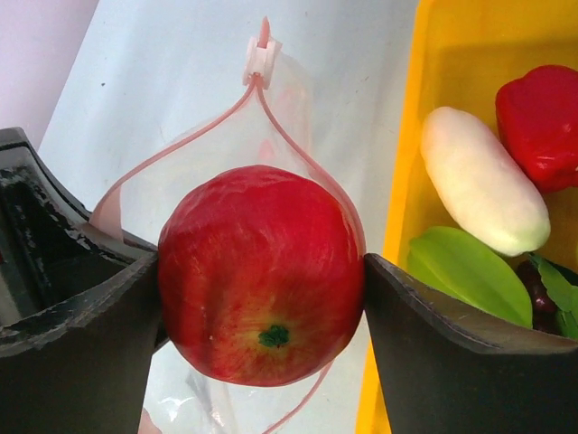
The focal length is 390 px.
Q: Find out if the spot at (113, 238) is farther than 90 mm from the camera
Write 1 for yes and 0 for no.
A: 1
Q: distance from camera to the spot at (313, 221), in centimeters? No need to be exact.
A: 12 cm or so.
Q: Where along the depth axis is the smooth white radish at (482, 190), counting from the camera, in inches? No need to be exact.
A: The depth is 11 in.
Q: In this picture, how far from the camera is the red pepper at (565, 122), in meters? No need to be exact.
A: Around 0.27 m.
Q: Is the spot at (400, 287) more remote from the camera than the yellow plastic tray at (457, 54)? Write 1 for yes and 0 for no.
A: 0
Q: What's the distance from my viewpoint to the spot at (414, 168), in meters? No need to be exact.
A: Around 0.31 m.
